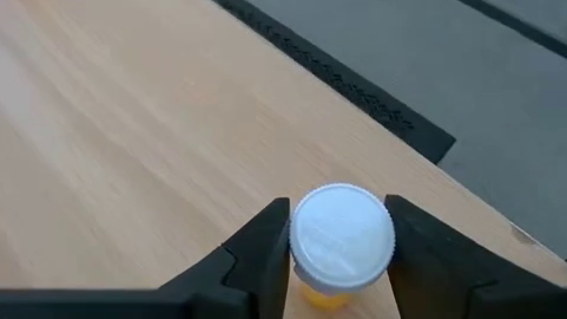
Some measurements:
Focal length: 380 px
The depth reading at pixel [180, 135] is 34.4 cm.
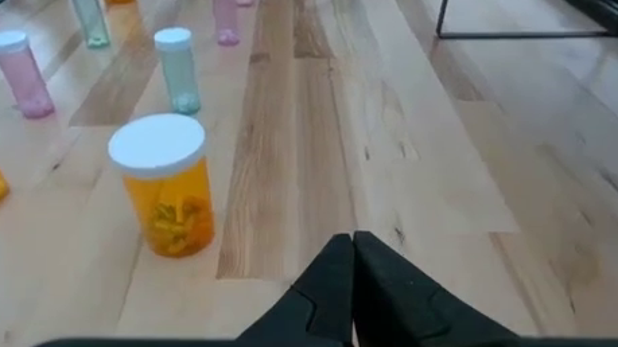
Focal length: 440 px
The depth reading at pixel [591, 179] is 29.4 cm.
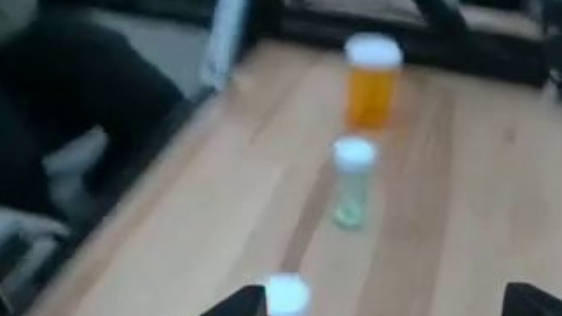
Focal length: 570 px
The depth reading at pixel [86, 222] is 40.7 cm.
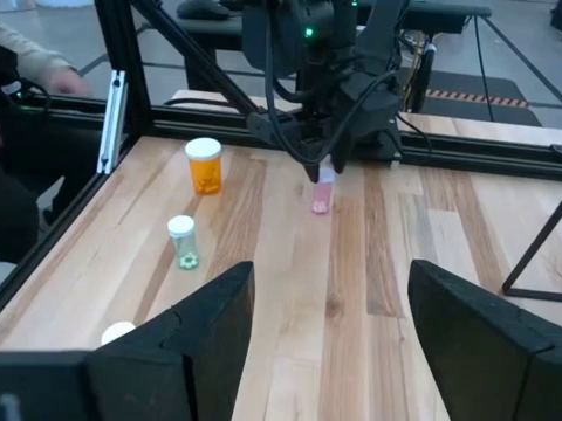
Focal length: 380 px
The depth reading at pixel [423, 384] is 33.8 cm.
